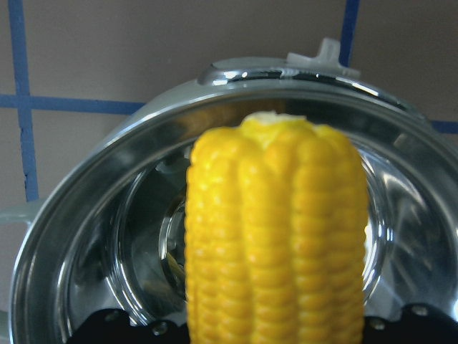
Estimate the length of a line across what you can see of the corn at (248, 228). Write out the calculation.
True size ≈ 5.5 cm
Edge pixels: (185, 228), (363, 228)
Size in pixels = 363 − 185 = 178 px
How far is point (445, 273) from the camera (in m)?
0.17
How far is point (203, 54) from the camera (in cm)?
24.9
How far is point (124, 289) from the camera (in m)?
0.22
